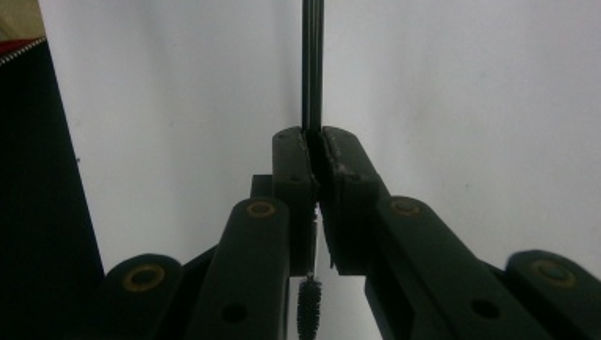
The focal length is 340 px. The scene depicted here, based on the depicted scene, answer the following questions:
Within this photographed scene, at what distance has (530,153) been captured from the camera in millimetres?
151

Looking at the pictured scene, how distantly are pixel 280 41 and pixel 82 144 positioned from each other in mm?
118

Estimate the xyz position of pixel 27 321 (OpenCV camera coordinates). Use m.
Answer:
(-0.153, 0.085, 0.185)

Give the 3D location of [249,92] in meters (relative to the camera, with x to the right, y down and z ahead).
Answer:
(-0.025, -0.038, 0.165)

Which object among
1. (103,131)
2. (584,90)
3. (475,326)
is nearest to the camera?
(475,326)

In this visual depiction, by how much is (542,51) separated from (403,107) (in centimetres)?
6.1

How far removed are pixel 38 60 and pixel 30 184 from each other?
0.223ft

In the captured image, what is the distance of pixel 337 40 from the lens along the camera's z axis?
0.16 meters

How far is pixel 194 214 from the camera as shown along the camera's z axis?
6.77 inches

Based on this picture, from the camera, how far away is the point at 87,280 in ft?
0.59

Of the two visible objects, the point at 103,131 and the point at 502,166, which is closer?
the point at 502,166

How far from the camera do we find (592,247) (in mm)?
150

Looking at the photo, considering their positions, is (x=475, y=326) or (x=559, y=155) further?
(x=559, y=155)

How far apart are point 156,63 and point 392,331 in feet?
0.53

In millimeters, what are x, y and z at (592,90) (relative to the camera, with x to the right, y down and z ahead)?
(122, -33, 147)

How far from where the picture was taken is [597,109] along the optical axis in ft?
0.48

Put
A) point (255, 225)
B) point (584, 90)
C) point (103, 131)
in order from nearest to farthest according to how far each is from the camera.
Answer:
point (255, 225)
point (584, 90)
point (103, 131)

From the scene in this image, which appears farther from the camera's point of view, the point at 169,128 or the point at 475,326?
the point at 169,128

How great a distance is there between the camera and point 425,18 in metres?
0.15

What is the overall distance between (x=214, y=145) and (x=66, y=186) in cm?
8.7

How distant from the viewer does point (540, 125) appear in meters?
0.15

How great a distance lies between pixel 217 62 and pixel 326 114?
5.9 centimetres

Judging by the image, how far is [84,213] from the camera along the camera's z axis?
0.18 metres
